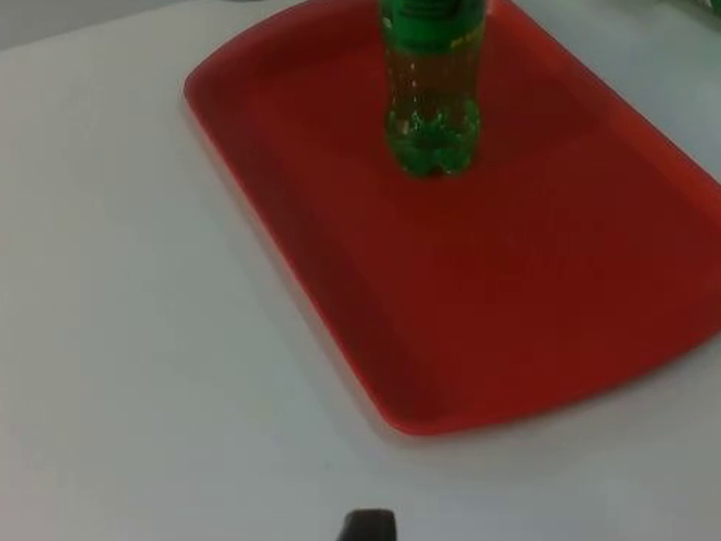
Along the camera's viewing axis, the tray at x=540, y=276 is 0.523 metres out.
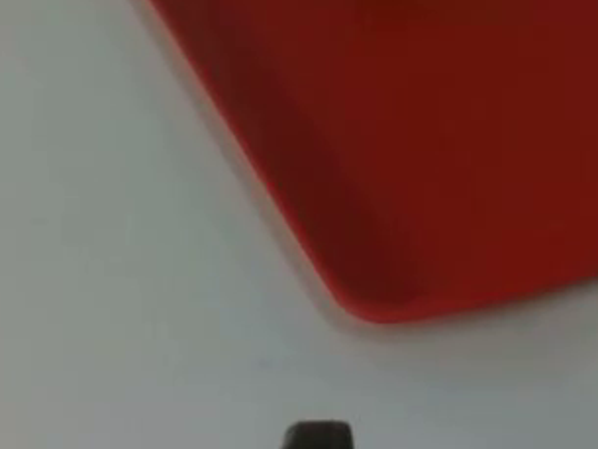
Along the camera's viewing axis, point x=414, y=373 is 0.449 metres out.
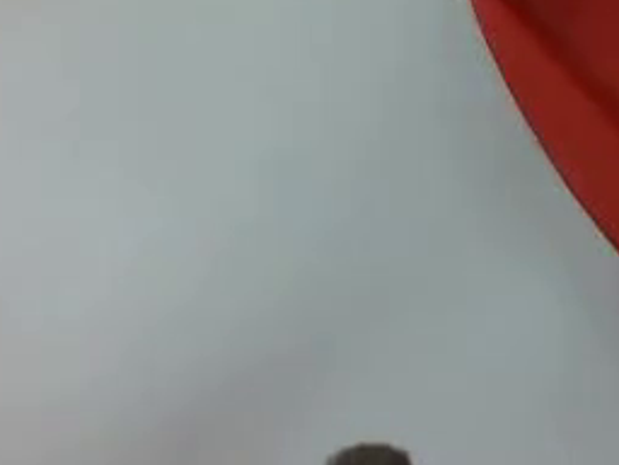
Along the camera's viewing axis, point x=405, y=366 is 0.413 metres out.
